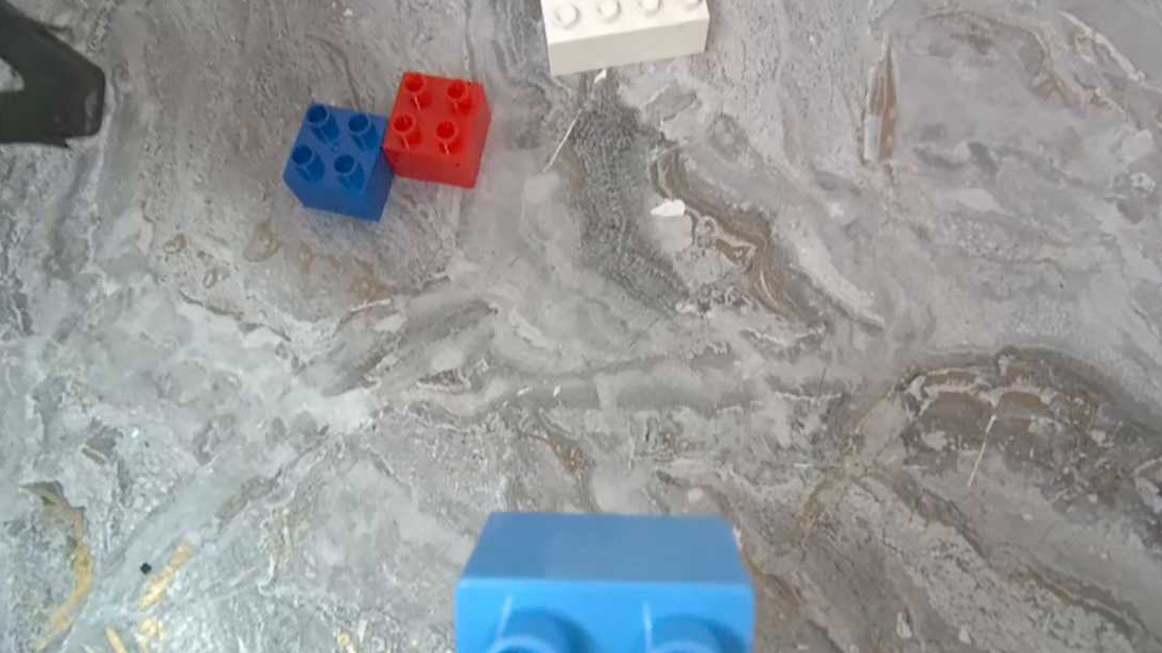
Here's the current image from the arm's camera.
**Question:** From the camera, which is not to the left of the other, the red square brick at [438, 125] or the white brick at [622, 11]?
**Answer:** the white brick

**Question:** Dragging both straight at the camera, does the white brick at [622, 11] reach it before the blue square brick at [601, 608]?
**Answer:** no

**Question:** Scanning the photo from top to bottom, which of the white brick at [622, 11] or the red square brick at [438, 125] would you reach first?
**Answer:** the white brick

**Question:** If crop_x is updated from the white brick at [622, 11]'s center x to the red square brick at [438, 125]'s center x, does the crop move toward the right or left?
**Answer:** left

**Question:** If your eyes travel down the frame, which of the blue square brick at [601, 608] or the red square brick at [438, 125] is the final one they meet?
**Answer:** the blue square brick

